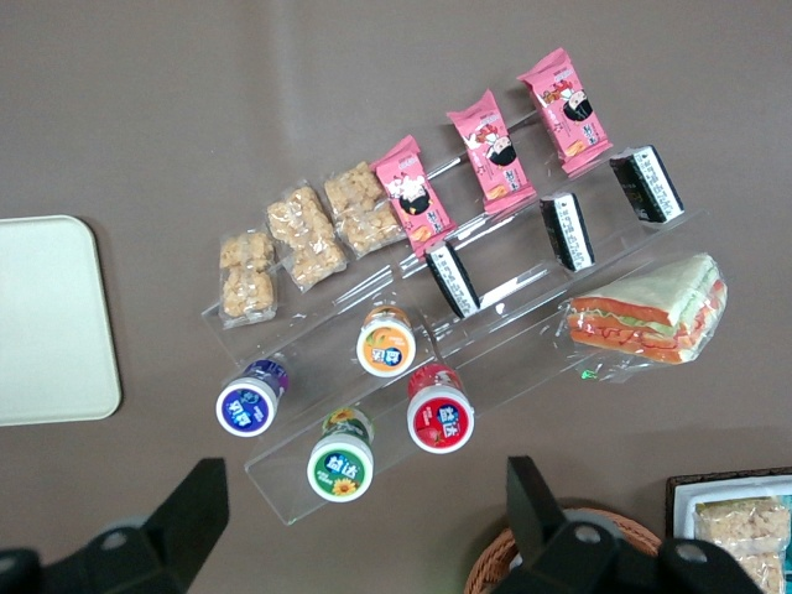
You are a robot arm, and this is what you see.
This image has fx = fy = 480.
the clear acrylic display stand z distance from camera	61.8cm.
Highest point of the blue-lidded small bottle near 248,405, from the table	17.0cm.
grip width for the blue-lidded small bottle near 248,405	5.1cm.
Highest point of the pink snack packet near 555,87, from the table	6.5cm.
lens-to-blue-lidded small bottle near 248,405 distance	45.1cm.
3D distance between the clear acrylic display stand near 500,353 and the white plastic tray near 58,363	57.6cm.
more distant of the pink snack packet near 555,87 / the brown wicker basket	The brown wicker basket.
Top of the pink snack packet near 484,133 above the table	6.5cm.
